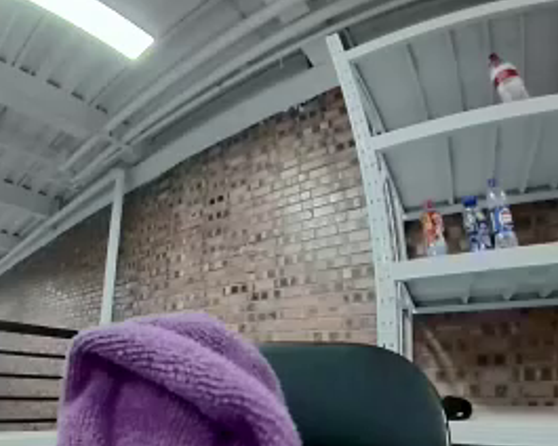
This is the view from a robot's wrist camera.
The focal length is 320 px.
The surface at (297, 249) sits 1.8 m from the camera.
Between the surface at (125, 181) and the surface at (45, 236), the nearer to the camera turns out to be the surface at (125, 181).
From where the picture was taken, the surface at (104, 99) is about 2.5 m away.
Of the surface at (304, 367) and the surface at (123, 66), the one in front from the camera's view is the surface at (304, 367).
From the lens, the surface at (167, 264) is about 2.3 m away.
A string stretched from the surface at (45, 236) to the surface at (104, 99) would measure 2.4 m.
